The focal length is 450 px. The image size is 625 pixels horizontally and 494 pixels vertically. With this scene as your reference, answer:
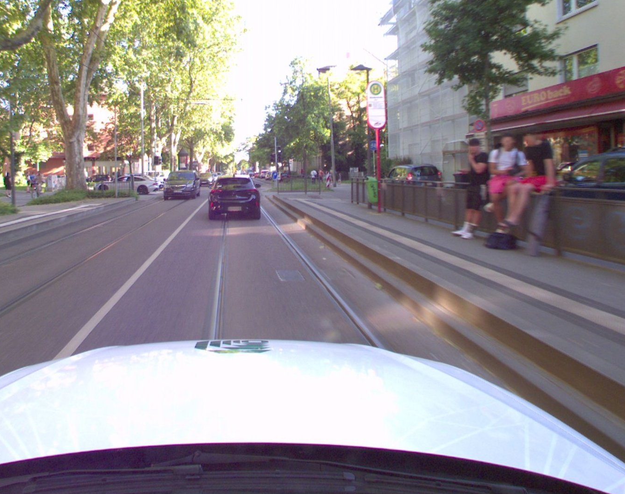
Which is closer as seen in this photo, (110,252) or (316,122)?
(110,252)

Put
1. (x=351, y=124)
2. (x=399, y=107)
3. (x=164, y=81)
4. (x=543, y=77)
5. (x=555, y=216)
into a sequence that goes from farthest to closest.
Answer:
(x=351, y=124), (x=164, y=81), (x=399, y=107), (x=543, y=77), (x=555, y=216)

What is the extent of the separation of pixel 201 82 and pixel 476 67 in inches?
1273

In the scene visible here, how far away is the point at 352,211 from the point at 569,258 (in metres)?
6.85

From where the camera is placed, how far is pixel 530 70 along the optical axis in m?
18.5

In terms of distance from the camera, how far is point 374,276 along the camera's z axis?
21.4 ft

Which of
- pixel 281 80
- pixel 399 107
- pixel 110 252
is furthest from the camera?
pixel 281 80

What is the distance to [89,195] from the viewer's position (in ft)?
69.8

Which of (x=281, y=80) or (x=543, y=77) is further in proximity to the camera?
(x=281, y=80)

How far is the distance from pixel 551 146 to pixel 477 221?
2.19 m

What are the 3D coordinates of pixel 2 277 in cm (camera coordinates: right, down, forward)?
(-466, 50, 621)

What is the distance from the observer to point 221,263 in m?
7.54

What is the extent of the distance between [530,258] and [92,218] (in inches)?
501

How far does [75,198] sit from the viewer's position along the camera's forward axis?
19867 millimetres

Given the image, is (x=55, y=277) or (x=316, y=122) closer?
(x=55, y=277)

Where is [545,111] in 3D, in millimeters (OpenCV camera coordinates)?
(9442, -5683, 20251)

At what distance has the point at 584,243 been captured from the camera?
6.69 m

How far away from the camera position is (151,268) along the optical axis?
696 centimetres

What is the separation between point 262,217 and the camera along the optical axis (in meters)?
15.0

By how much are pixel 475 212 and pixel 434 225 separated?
1.66 metres

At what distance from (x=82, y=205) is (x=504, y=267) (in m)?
15.5

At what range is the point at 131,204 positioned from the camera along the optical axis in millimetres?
20055

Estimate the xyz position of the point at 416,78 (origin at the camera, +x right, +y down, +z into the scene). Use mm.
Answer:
(6841, -11311, 30951)
